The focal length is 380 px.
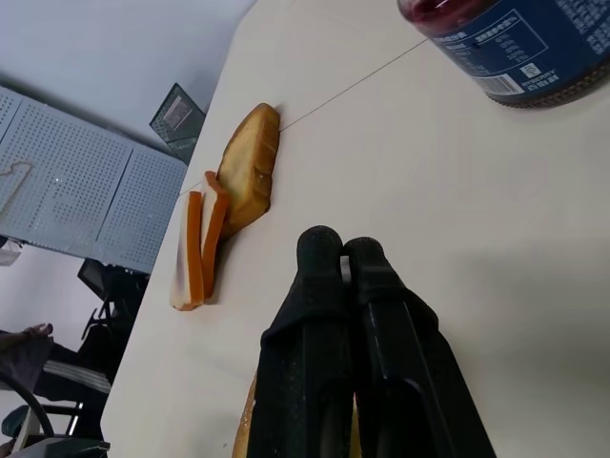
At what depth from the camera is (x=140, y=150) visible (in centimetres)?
141.6

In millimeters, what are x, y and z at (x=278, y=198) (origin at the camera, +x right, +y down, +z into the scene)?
(-18, -25, 306)

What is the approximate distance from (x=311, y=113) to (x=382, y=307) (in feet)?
0.886

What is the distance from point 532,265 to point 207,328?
0.921 feet

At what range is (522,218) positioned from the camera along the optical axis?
130 mm

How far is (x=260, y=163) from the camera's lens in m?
0.333

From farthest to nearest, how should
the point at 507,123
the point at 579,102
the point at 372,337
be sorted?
the point at 507,123
the point at 579,102
the point at 372,337

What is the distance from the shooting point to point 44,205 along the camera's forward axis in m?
1.277

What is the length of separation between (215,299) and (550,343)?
0.926 feet

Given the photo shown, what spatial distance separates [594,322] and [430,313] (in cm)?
6.5

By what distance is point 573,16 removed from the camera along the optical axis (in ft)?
0.342

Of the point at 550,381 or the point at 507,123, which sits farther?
the point at 507,123

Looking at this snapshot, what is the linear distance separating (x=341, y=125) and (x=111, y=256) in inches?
52.90

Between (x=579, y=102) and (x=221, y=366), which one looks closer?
(x=579, y=102)

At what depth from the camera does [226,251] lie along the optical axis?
365 millimetres

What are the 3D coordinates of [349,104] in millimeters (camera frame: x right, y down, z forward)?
(35, -90, 265)

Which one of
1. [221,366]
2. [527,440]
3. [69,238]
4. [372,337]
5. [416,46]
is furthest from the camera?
[69,238]

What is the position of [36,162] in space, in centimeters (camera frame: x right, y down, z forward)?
(-90.8, -23.2, 126.1)

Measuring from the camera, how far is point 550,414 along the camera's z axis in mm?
103

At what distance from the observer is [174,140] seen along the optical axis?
1.173m

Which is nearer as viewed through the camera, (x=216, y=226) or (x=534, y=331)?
(x=534, y=331)

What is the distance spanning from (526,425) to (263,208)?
0.242 metres

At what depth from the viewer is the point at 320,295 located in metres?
0.070
